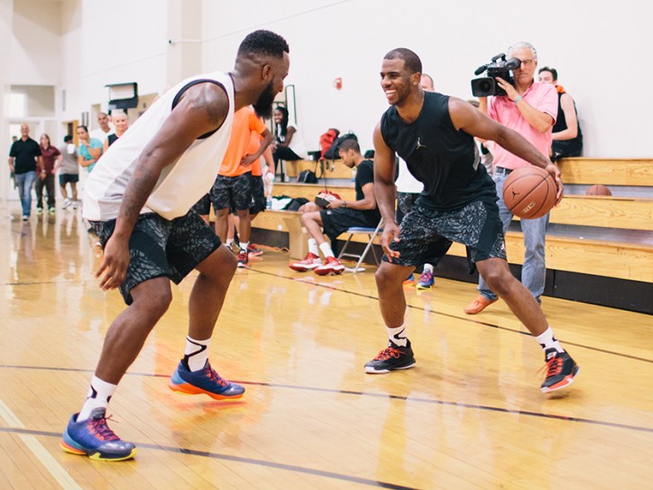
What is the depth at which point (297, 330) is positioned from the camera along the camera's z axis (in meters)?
5.07

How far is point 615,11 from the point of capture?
7.08 metres

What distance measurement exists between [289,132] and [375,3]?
7.66ft

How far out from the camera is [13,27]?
2176 centimetres

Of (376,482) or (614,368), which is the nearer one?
(376,482)

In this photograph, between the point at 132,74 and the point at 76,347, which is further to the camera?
the point at 132,74

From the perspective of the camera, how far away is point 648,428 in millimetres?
3219

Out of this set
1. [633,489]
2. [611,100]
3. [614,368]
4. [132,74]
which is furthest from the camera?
[132,74]

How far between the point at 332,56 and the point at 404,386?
788 cm

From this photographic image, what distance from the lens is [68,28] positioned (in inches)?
858

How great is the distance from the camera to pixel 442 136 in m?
3.79

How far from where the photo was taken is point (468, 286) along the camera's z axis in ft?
23.9

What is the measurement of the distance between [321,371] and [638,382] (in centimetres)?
160

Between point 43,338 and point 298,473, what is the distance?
256 centimetres

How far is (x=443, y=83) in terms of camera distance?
9.04 m

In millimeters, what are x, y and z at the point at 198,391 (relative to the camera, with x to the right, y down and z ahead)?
(-570, 652, 3484)

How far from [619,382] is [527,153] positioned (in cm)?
126

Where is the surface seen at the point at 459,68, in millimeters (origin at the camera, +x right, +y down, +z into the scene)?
(1495, -1991, 8847)

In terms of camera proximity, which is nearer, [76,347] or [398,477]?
[398,477]

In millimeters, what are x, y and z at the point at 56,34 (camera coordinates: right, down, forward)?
(-7719, -6025, 22381)

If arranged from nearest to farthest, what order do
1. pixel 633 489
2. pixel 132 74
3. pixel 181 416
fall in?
pixel 633 489 → pixel 181 416 → pixel 132 74

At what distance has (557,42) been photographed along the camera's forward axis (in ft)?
25.2

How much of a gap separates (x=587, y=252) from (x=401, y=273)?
2.94 metres
